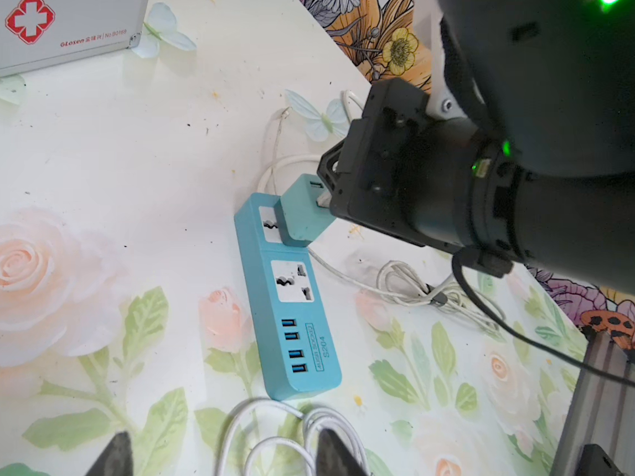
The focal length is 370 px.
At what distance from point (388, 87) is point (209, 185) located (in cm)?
20.3

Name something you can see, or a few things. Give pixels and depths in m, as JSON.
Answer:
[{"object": "teal adapter", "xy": [300, 206], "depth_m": 0.303}]

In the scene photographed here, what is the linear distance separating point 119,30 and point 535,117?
0.38 metres

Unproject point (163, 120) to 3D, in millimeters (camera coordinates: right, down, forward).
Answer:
(-155, -111, 350)

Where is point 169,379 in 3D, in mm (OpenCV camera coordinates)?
(-102, 92, 239)

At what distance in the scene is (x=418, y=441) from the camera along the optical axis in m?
0.34

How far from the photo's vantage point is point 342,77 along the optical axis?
0.61 metres

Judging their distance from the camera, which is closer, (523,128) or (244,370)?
(523,128)

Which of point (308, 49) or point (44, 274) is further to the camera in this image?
point (308, 49)

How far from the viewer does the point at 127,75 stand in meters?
0.35

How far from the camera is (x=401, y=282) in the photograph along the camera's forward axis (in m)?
0.44

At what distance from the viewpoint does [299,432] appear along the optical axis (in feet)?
0.93

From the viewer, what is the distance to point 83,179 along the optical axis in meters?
0.27

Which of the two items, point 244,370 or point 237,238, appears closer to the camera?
point 244,370

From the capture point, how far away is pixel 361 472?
83mm

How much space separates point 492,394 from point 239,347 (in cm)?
28.6

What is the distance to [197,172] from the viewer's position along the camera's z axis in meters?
0.34

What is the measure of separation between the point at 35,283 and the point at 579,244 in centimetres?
28.0
